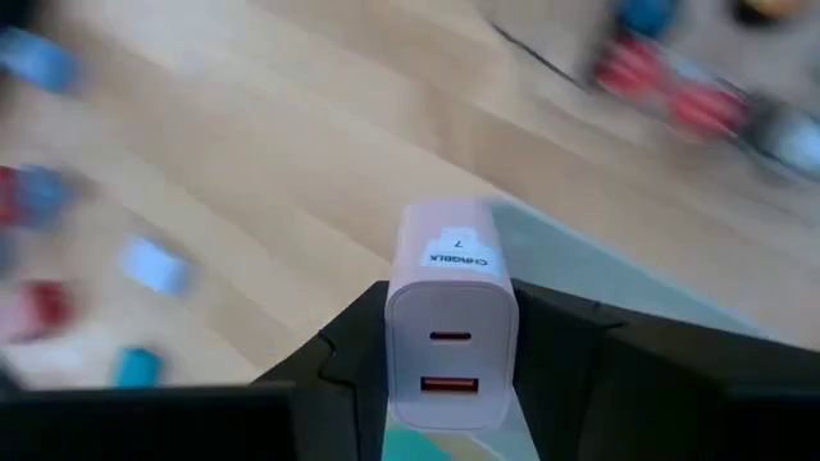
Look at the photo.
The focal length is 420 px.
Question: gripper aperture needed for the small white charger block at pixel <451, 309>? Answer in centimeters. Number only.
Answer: 2.7

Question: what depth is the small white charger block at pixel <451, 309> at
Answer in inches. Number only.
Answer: 3.3

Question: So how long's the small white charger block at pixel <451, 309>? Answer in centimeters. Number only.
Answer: 5.9

